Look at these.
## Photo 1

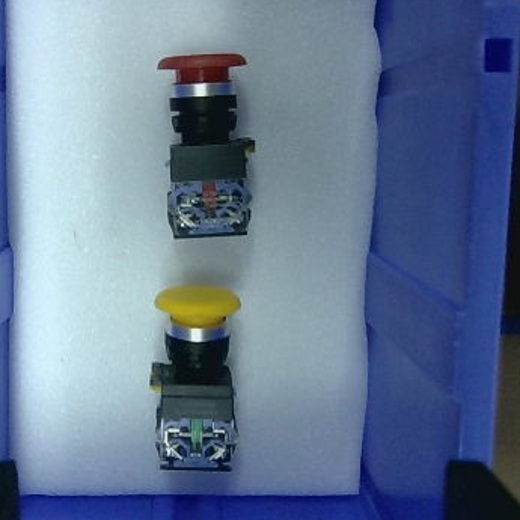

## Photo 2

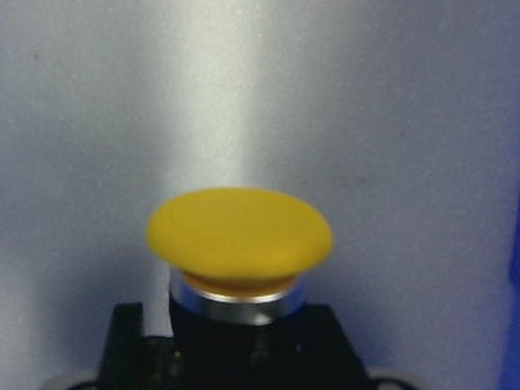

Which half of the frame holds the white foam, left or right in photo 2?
left
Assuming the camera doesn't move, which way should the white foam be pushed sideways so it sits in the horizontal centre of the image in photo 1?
right
